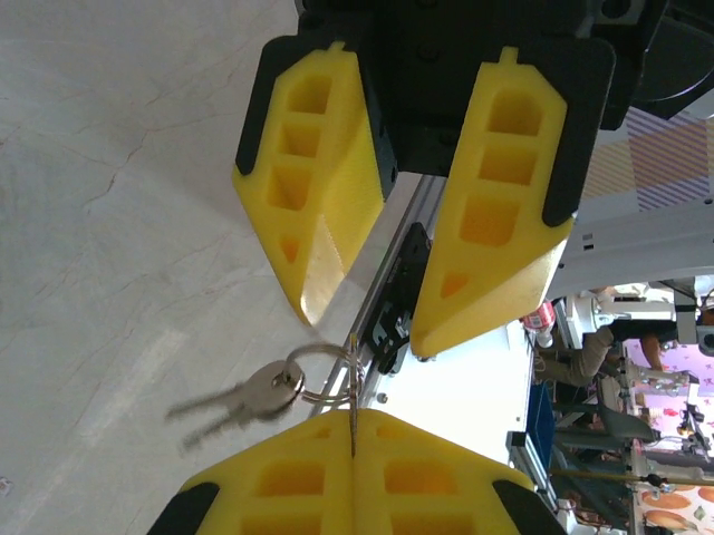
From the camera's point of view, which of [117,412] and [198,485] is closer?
[198,485]

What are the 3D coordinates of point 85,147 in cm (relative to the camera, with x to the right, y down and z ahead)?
(-14.8, -6.8, 24.3)

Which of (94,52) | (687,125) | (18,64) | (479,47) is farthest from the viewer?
(687,125)

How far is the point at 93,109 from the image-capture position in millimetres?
249

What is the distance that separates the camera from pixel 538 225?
8.5 cm

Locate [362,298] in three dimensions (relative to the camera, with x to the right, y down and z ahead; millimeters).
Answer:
(12, 31, 461)

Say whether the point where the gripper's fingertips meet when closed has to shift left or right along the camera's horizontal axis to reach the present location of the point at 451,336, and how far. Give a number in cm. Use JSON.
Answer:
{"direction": "right", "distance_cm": 2.1}

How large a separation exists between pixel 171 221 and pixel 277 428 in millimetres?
176

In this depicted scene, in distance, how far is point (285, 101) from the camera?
0.349ft

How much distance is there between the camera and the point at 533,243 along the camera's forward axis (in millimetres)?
85

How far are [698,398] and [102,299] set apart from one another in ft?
12.89

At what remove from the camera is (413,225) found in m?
0.58

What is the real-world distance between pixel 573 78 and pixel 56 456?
0.26m

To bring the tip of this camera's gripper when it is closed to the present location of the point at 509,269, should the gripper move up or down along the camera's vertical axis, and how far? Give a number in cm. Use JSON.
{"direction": "up", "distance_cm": 3.5}

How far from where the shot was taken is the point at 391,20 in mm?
114

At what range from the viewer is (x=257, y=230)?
0.10 m

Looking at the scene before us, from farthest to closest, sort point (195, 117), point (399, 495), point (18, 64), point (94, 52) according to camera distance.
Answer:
point (195, 117), point (94, 52), point (18, 64), point (399, 495)

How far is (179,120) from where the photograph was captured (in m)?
0.30

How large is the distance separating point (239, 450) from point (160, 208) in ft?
0.57

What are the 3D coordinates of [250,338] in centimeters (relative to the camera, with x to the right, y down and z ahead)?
(-7.5, 5.2, 32.8)

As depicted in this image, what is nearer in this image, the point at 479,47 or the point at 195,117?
the point at 479,47

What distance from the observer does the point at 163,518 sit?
5.5 centimetres

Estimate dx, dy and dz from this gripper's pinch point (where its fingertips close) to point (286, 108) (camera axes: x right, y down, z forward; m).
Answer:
(-0.016, -0.074, 0.014)

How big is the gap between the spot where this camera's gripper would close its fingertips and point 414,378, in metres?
0.46

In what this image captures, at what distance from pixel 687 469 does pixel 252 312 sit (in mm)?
3686

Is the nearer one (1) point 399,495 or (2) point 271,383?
(1) point 399,495

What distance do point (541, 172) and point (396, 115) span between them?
0.07 metres
